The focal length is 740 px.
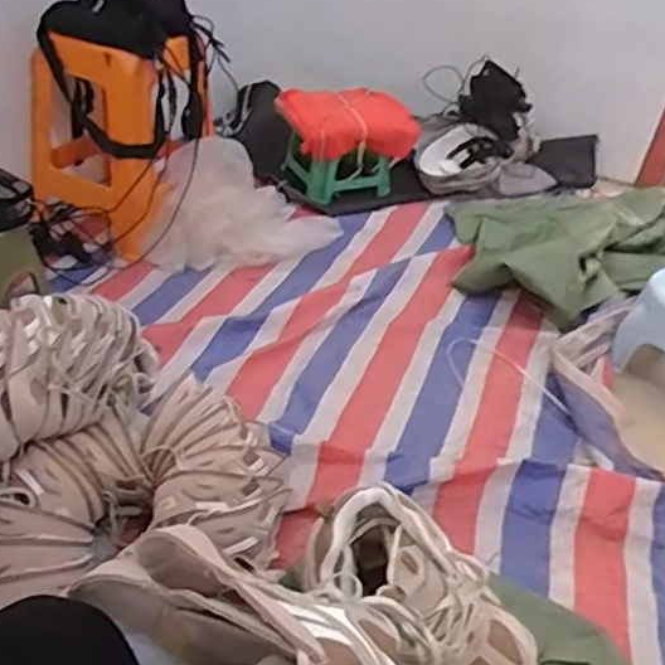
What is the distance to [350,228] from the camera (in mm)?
2331

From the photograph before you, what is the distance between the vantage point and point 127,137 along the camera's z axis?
2.02 meters

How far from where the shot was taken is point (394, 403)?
1.56 meters

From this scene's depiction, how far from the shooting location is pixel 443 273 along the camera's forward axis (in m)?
2.00

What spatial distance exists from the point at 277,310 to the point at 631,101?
1.60 m

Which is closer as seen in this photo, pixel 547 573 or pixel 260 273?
pixel 547 573

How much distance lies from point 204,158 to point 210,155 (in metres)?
0.02

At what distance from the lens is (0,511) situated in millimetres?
1007

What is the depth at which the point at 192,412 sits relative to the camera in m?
1.17

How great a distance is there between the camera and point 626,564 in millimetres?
1247

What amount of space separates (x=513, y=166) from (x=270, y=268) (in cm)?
95.6

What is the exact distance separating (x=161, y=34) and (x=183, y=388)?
1.14 metres

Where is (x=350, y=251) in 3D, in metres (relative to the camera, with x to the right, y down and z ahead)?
(0.051, -0.243, 2.247)

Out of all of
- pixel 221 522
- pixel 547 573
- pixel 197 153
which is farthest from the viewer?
pixel 197 153

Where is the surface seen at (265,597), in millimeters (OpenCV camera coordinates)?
(-54, 213, 587)

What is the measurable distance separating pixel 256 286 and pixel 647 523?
1059 millimetres

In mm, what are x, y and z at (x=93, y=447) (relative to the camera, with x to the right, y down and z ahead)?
(-380, 183, 1146)

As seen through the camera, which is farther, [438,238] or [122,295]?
[438,238]

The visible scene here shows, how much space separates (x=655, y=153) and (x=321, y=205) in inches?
46.47

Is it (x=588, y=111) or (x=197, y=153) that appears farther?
(x=588, y=111)

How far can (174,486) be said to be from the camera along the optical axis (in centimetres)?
109.0

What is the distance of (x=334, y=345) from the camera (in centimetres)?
171.0

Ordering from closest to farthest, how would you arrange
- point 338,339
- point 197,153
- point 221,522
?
point 221,522 → point 338,339 → point 197,153
